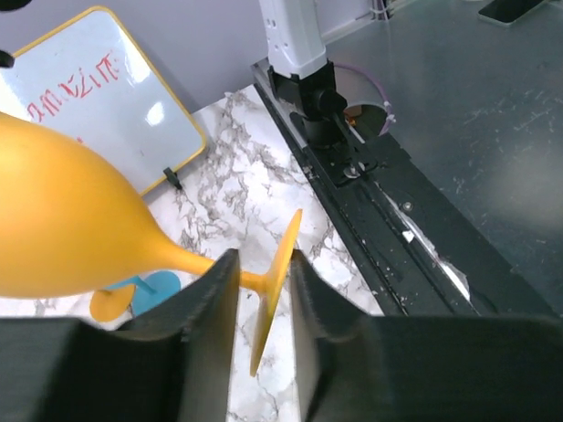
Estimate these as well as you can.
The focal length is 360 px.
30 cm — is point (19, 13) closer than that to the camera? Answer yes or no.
no
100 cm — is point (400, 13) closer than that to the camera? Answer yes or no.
yes
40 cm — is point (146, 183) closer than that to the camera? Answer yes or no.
no
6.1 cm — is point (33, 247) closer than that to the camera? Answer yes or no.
no
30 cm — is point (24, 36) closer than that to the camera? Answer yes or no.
no
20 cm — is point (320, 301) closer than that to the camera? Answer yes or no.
yes
